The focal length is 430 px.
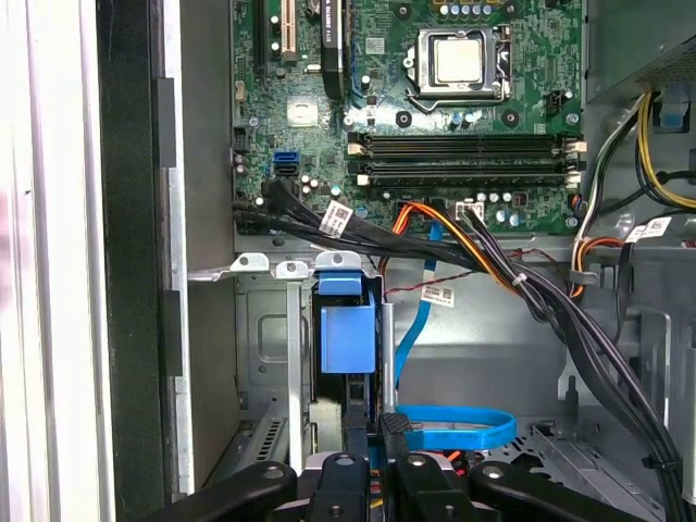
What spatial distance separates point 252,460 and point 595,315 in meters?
0.231

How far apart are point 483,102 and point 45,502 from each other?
453 mm

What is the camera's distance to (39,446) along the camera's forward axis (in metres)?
0.337

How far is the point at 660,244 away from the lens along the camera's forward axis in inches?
8.97

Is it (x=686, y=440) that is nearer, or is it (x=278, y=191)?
(x=686, y=440)

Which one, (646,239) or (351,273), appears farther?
(646,239)

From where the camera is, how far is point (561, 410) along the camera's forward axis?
32.9 cm

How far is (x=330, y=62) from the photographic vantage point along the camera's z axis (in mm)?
236

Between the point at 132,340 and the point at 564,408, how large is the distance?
312mm

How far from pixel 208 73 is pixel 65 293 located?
20.9 centimetres

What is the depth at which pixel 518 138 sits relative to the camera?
29.7 cm

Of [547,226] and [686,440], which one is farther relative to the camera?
[547,226]

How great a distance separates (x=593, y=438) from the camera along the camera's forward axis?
0.979 feet

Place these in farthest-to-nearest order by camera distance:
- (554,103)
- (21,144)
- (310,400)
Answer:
1. (21,144)
2. (554,103)
3. (310,400)

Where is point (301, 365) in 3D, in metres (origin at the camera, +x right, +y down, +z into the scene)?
(-0.018, 0.039, 0.173)

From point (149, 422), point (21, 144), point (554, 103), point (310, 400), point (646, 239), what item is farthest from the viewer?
point (21, 144)

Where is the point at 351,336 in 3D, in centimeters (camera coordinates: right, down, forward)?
(0.2, 2.7, 16.9)

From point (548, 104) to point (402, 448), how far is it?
0.879 feet

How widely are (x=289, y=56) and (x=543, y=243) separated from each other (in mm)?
224

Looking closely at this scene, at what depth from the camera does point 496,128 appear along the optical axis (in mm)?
303

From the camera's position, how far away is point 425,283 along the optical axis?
0.873ft

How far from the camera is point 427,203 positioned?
0.292m

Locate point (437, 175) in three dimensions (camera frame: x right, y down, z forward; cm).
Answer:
(5.9, -5.9, 27.9)
